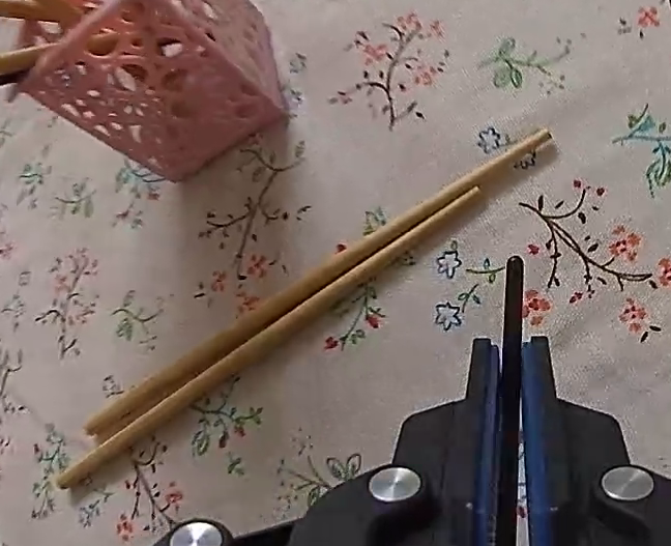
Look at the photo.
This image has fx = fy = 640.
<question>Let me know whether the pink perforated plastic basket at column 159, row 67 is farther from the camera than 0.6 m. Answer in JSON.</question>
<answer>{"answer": false}</answer>
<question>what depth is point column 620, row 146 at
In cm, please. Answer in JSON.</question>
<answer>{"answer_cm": 20.0}</answer>
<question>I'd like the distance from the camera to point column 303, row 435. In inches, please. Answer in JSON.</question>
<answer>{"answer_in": 9.1}</answer>
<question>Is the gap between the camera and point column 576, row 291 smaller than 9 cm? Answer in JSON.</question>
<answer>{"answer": false}</answer>
